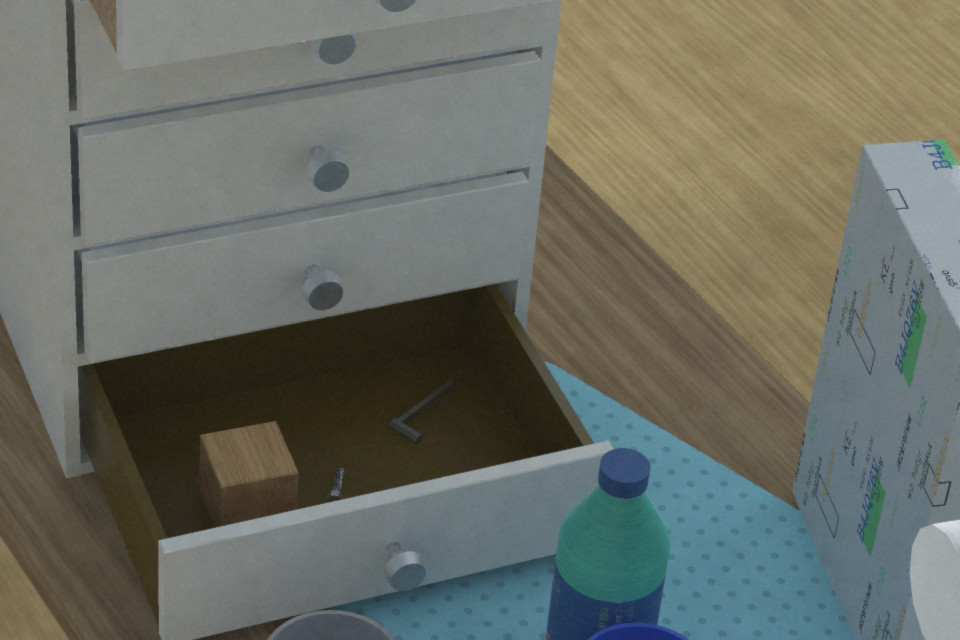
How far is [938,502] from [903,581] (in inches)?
3.20

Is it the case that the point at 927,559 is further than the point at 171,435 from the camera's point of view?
No

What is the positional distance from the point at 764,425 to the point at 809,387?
3.291ft

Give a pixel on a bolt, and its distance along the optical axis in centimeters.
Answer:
(337, 486), 180.7 centimeters

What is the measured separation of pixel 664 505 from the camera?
1846 millimetres

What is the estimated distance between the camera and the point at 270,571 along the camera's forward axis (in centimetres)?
168.9

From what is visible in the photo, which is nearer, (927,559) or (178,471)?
(927,559)

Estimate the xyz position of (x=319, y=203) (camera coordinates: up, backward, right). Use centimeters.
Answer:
(7.7, -175.5, -10.5)

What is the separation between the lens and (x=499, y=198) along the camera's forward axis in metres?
1.797

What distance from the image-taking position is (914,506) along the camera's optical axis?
1633mm

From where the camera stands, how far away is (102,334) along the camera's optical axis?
1739 mm

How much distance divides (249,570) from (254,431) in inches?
4.99

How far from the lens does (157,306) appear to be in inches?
68.59

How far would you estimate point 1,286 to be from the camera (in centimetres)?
192.5

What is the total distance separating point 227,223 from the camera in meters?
1.871

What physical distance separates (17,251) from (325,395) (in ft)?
0.779

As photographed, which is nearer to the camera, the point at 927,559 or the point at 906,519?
the point at 927,559

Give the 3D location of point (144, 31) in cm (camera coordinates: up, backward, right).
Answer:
(16.0, -148.5, -18.6)

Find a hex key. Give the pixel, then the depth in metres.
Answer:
(417,411), 1.874 metres
